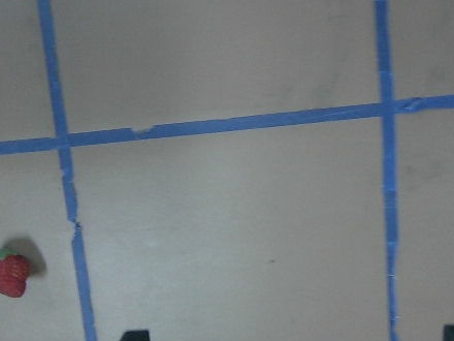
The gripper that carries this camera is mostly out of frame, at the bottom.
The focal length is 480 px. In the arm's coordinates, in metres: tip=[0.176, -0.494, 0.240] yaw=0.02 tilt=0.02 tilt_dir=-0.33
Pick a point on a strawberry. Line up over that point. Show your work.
Strawberry: pixel (6, 270)
Spot straight below the gripper: (269, 208)
Error right in the picture ≈ -0.201 m
Error up in the picture ≈ -0.039 m
Picture right, in the arm's axes = (cos(yaw), sin(yaw)) = (cos(0.02), sin(0.02)) = (1.000, 0.020)
Picture up, in the arm's axes = (-sin(yaw), cos(yaw)) = (-0.020, 1.000)
Move = error right × picture right + error up × picture up = -0.201 × (1.000, 0.020) + (-0.039) × (-0.020, 1.000) = (-0.200, -0.043) m
New position = tip + move = (0.176, -0.494) + (-0.200, -0.043) = (-0.024, -0.537) m
Distance to move = √((-0.200)² + (-0.043)²) = 0.205 m
Lined up before the move (within 0.02 m)? 0.205 ≥ 0.02, so no
